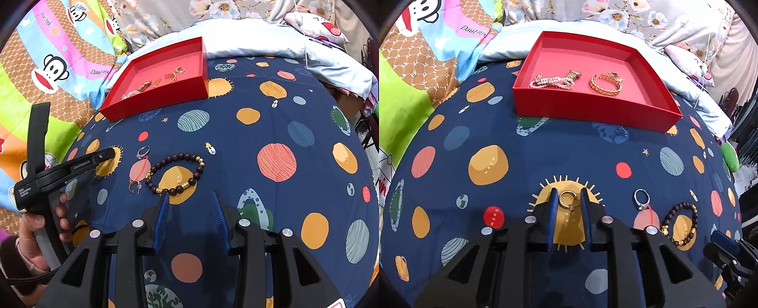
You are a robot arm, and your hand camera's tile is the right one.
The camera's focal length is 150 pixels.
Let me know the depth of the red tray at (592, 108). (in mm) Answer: Maybe 166 millimetres.
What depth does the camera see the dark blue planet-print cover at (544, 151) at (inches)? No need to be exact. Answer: Its depth is about 6 inches.
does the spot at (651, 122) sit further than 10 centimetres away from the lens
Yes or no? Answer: yes
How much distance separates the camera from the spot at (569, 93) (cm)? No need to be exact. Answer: Approximately 15 centimetres.
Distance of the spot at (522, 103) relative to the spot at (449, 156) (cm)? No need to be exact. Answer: They're about 11 centimetres apart.
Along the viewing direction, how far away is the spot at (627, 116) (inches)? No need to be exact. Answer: About 7 inches from the camera.
